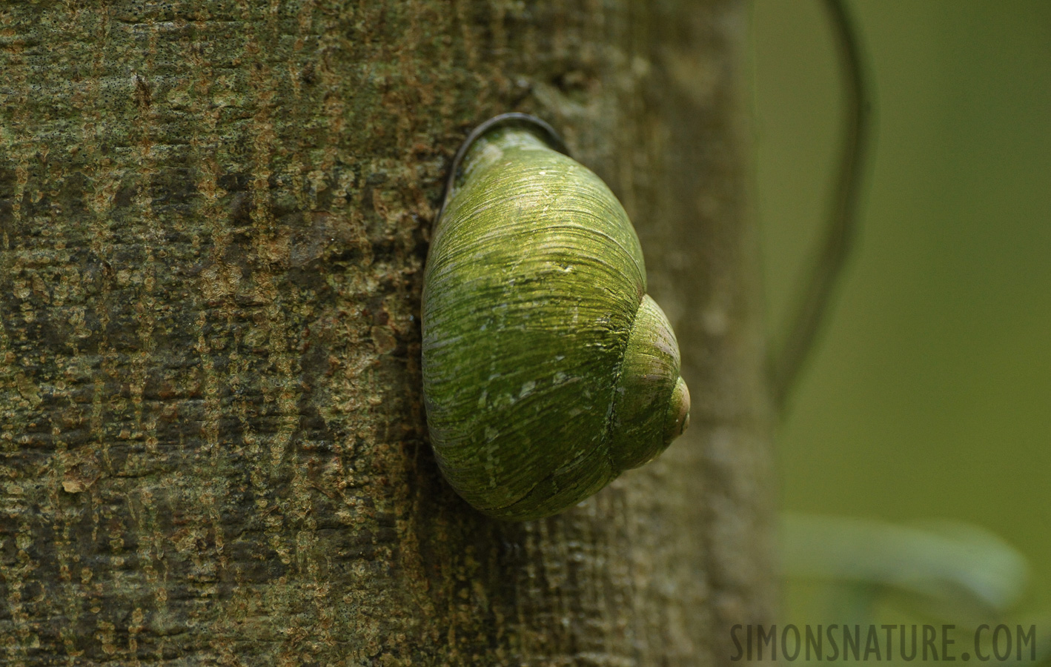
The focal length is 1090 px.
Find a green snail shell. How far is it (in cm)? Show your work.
Pixel: (539, 332)
Edge pixels: (514, 115), (561, 508)
Size in the image = √((561 - 514)² + (508 - 115)²) = 396 px
True size ≈ 4.8 cm
Depth = focal length · true size / size in the image = 1090 · 4.8 / 396 = 13.2 cm
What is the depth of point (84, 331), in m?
0.135
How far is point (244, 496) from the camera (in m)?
0.137
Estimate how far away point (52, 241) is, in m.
0.135
